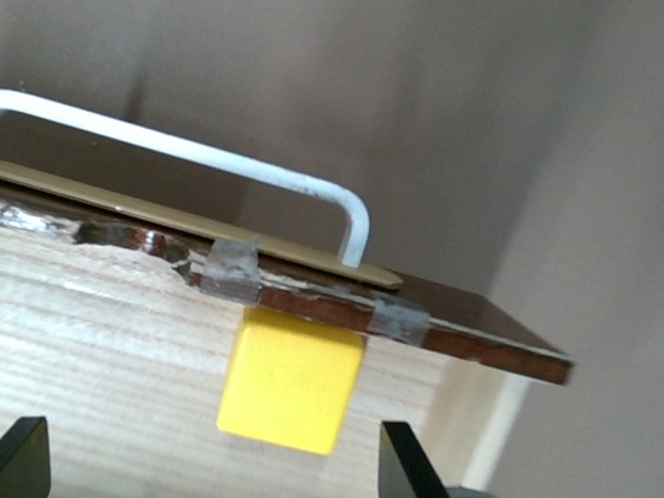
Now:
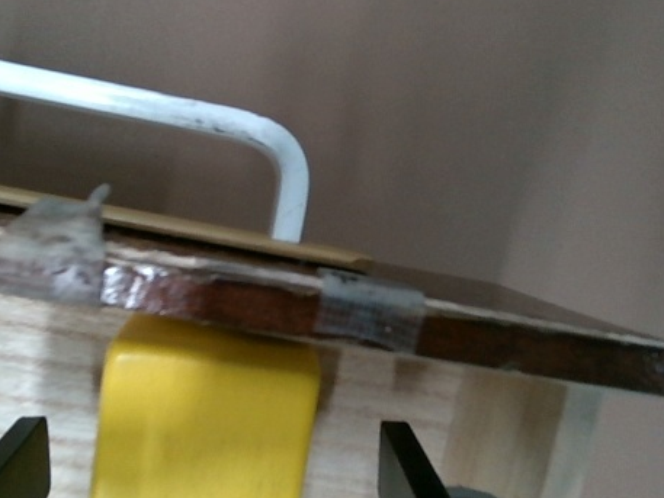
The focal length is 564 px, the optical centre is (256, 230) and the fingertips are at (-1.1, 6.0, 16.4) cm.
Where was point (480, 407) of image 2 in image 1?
[457, 376]
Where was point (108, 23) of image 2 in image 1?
[212, 55]
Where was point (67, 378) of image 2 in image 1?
[192, 329]
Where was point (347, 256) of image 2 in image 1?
[387, 280]
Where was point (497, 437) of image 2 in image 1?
[464, 395]
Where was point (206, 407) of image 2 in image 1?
[295, 363]
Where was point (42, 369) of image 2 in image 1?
[176, 322]
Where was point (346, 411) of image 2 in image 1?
[370, 369]
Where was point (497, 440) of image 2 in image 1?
[464, 397]
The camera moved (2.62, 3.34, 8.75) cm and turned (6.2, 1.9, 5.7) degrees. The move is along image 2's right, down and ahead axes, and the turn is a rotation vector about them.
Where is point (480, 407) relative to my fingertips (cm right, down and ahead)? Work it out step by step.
In image 1: (457, 376)
Lens distortion: small, but the parallax is too slight for a reliable depth
Estimated depth ≈ 16.7 cm
Right of the camera = (x - centre x) * depth / focal length = (480 - 256) * 16.7 / 564 = 6.6 cm
Down from the camera = (y - centre y) * depth / focal length = (407 - 230) * 16.7 / 564 = 5.2 cm
Offset = (right, down, depth) - fingertips = (6.6, 5.2, 16.7) - (-1.1, 6.0, 16.4) = (7.7, -0.8, 0.3) cm
If I closed now, would that point be between the fingertips? no
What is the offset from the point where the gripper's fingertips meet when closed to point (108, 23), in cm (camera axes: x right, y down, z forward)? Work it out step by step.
In image 1: (212, 55)
Lens distortion: small
Without the rotation = (212, 55) rotated by (-6.2, -1.9, -5.7) degrees = (181, 125)
Parallax in y = 125 - 23 = 102 px
Pixels from centre = 125 - 230 = -105 px
Depth = (focal length * move down - pixels from centre * move ahead) / parallax = (564 * 3.34 - (-105) * 8.75) / 102 = (1883.76 - (-918.75)) / 102 = 2802.51 / 102 = 27.5 cm
Right of the camera = (x - centre x) * depth / focal length = (108 - 256) * 27.5 / 564 = -7.2 cm
Down from the camera = (y - centre y) * depth / focal length = (23 - 230) * 27.5 / 564 = -10.1 cm
Offset = (right, down, depth) - fingertips = (-7.2, -10.1, 27.5) - (-1.1, 6.0, 16.4) = (-6.1, -16.1, 11.1) cm
If I closed now, would that point be between the fingertips? no
